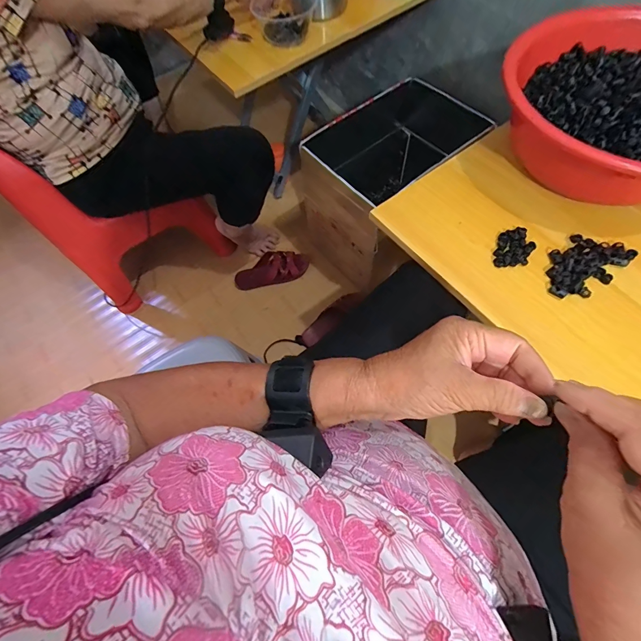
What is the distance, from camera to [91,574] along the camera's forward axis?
5.63 inches

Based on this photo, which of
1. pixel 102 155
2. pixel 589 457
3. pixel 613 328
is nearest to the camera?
pixel 589 457

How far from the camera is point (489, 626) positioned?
0.637ft

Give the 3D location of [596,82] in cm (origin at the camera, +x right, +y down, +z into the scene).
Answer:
(42.8, -36.9, 53.3)

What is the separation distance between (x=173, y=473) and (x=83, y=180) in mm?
772

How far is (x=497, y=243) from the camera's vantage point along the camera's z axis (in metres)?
0.491

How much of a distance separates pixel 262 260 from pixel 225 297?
0.533 ft

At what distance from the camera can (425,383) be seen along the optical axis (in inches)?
9.19

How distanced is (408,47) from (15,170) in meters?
1.044

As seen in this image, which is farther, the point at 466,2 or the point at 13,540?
the point at 466,2

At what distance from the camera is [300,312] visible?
3.469ft

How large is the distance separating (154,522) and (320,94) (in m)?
1.189

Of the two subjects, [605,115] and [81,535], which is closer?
[81,535]

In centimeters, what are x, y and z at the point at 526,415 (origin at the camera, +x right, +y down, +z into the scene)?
(13.6, 6.2, 22.7)

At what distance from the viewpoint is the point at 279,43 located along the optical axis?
752 millimetres

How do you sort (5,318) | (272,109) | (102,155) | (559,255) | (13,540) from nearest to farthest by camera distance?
1. (13,540)
2. (559,255)
3. (102,155)
4. (5,318)
5. (272,109)

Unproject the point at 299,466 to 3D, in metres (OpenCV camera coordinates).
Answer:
(-0.013, 0.094, 0.222)

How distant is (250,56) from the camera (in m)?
0.834

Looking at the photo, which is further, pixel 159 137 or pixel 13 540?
pixel 159 137

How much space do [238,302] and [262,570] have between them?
939mm

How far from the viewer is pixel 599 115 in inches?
20.63

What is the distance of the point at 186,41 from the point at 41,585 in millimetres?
1007

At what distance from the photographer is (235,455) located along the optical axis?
202mm
